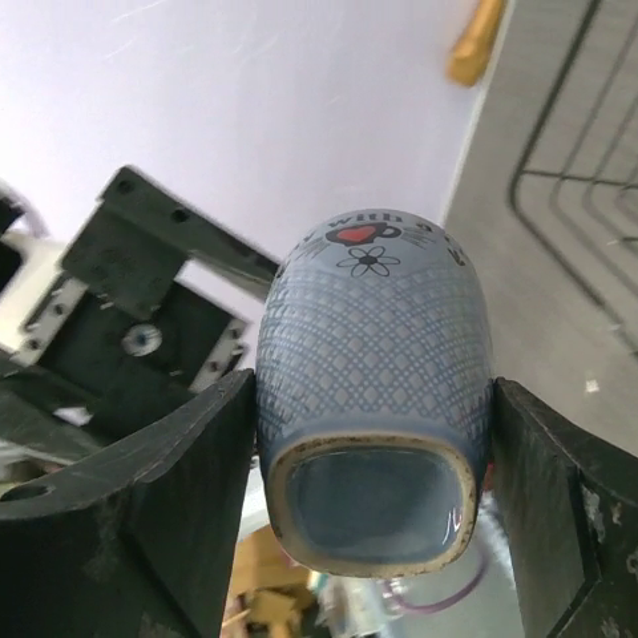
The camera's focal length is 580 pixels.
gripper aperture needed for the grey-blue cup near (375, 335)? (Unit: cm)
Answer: around 5.2 cm
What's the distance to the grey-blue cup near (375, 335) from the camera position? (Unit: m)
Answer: around 0.119 m
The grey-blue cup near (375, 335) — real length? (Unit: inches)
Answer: around 3.4 in
